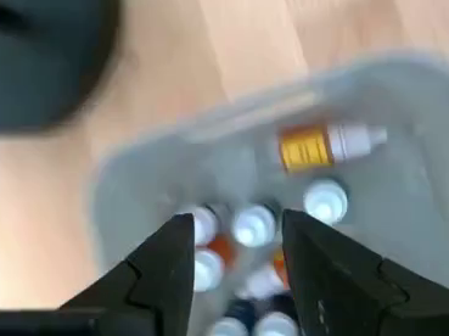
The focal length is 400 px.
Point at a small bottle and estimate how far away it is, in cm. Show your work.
Pixel: (256, 223)
Edge pixels: (254, 206), (254, 246)
Apparent size = 246 - 206 = 40 px
Physical size ≈ 1.9 cm
Depth = focal length * physical size / apparent size = 400 * 1.9 / 40 = 19.0 cm
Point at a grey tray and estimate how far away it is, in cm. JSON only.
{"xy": [421, 94], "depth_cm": 17.1}
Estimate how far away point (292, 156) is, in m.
0.17
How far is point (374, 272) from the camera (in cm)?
6.9
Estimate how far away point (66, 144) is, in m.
0.24
